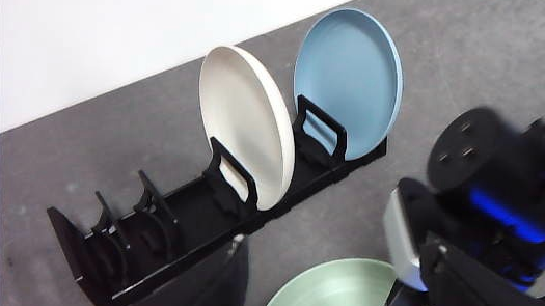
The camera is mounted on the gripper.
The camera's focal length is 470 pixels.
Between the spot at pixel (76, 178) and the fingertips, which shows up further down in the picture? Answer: the fingertips
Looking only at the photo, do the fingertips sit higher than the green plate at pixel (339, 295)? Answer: yes
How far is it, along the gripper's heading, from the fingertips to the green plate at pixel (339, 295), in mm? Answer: 312
